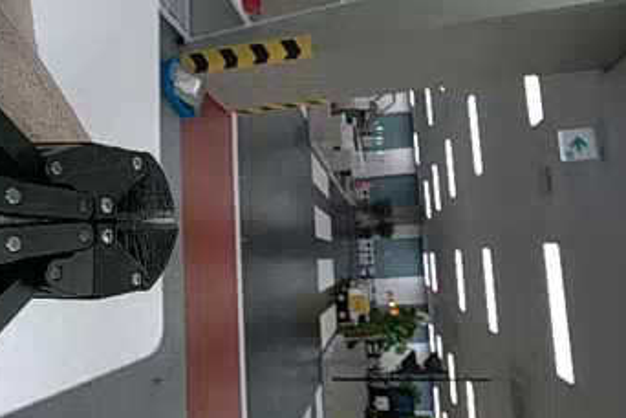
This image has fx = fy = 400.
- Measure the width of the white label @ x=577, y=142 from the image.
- 0.8 ft
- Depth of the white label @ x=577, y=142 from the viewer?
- 9.1 ft
